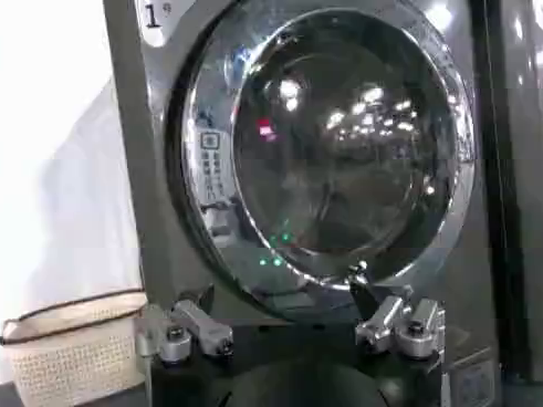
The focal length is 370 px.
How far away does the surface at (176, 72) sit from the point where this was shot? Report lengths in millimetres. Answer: The surface at (176, 72) sits about 531 millimetres away.
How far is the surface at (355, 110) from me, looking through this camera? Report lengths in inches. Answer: I'd estimate 25.7 inches.
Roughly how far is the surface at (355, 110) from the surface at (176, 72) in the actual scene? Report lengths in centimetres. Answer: Around 31.3 centimetres, point to point.
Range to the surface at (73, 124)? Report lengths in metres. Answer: I'd estimate 1.227 metres.
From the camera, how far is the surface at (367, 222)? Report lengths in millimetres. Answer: 652 millimetres, roughly.
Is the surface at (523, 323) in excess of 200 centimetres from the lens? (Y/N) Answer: N
